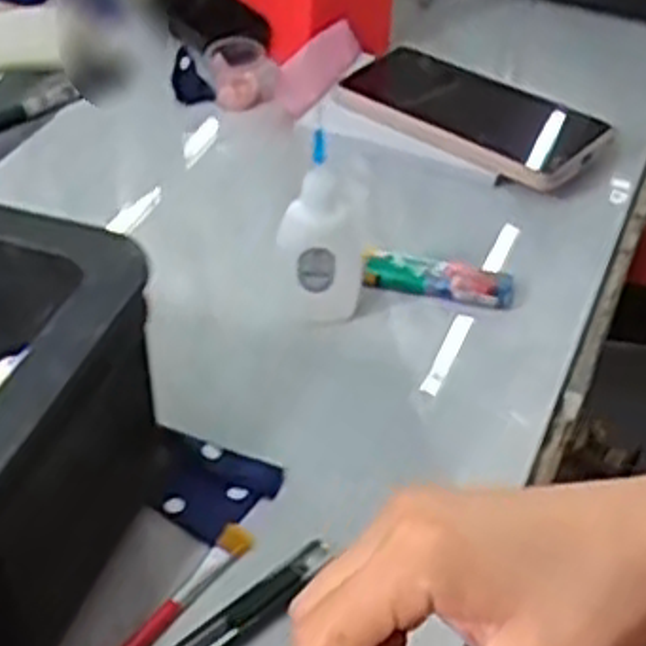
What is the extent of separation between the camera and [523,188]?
0.536m

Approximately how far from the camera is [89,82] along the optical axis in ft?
2.131

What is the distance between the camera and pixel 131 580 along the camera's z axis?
0.411m

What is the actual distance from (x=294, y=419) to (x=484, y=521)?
0.174 metres

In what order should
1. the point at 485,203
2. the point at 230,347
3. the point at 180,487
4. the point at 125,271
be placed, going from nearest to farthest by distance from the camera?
the point at 125,271
the point at 180,487
the point at 230,347
the point at 485,203

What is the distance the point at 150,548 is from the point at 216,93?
12.28 inches

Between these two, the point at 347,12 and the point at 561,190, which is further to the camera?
the point at 347,12

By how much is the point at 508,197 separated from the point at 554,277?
0.055 m

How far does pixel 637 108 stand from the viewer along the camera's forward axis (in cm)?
61.6

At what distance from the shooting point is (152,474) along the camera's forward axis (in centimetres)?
43.6

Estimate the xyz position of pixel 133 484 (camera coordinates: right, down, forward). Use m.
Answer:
(-0.078, 0.066, 0.430)

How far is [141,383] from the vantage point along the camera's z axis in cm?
42.7

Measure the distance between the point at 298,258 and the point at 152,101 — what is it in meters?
0.202

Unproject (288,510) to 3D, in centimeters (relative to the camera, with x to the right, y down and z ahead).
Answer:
(-1.4, 7.6, 43.0)

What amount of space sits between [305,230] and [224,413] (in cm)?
9.0

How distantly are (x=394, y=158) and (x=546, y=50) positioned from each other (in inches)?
5.27

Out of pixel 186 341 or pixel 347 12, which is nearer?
pixel 186 341

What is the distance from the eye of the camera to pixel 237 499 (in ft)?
1.424

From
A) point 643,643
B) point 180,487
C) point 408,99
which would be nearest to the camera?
point 643,643

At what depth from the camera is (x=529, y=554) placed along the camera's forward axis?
29.4 centimetres

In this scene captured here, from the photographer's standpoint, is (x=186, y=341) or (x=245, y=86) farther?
(x=245, y=86)

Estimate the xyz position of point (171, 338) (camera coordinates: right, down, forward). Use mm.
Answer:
(-74, 7, 513)

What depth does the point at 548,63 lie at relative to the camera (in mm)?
646
